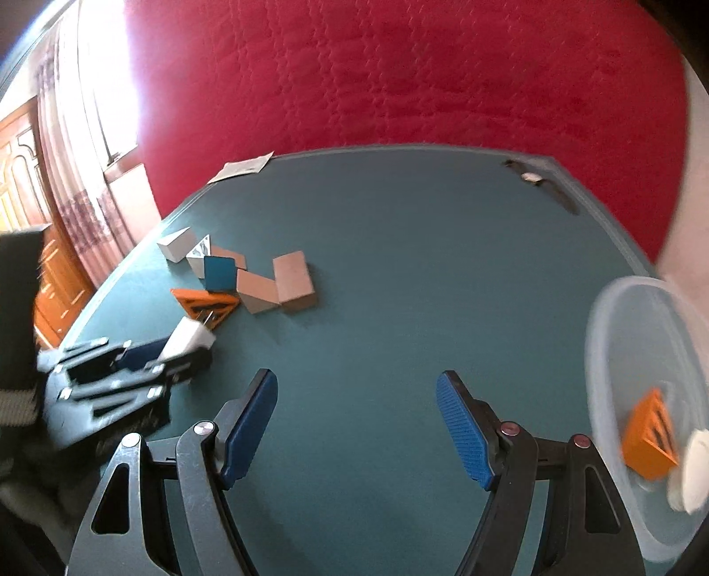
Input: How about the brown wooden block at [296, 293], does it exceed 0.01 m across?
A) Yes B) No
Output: A) Yes
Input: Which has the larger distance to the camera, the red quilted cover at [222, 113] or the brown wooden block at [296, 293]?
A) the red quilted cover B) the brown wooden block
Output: A) the red quilted cover
